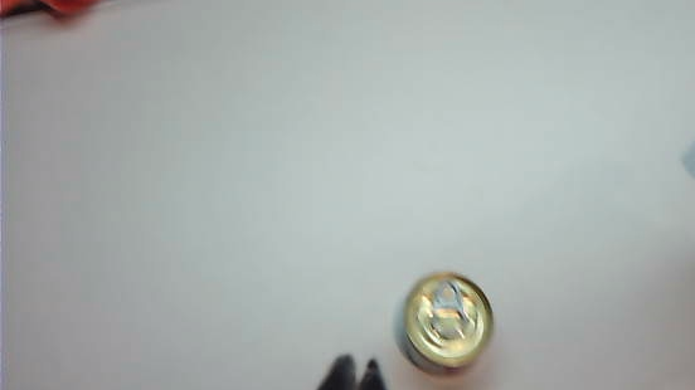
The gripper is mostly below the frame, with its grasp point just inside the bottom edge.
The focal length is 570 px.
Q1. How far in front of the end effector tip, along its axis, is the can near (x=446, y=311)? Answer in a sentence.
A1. Looking down the gripper's axis, the fingertips are behind the can near (x=446, y=311) by 0.16 m.

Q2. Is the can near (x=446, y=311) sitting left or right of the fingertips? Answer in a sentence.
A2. To center on the can near (x=446, y=311), the arm must translate right.

